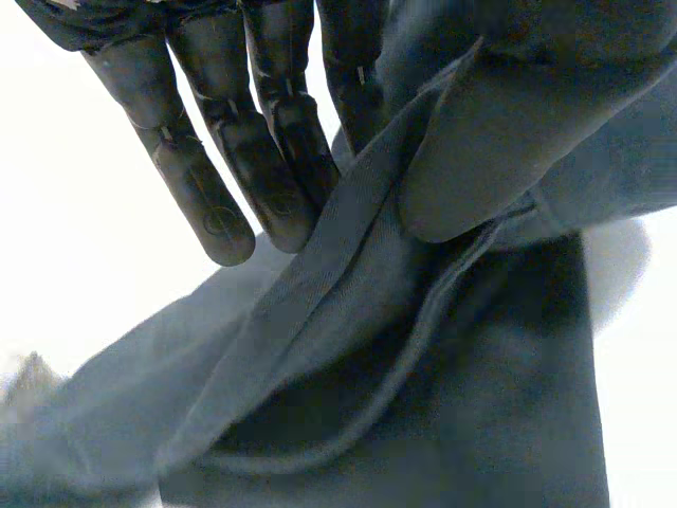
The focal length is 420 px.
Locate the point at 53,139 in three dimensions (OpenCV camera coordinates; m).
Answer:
(-0.374, -0.155, 0.537)

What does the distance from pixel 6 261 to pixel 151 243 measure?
0.173m

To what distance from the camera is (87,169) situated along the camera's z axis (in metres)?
0.563

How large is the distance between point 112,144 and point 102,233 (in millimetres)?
128

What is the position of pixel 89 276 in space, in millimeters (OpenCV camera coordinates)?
(-341, 26, 563)

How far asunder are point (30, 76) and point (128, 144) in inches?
5.22

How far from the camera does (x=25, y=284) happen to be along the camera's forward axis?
514mm

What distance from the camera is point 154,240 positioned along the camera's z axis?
0.623 metres

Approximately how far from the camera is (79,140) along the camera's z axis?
0.558 m

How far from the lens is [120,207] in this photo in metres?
0.591

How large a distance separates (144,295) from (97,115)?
269 mm

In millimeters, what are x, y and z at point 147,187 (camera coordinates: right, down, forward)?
(-287, -104, 618)

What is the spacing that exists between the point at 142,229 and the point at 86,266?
0.296 ft

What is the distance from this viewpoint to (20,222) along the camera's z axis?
51.2cm

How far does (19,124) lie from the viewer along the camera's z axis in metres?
0.513

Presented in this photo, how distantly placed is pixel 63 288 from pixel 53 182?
13.9 cm

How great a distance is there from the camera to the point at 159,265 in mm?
565

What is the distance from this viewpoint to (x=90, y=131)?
56.7cm
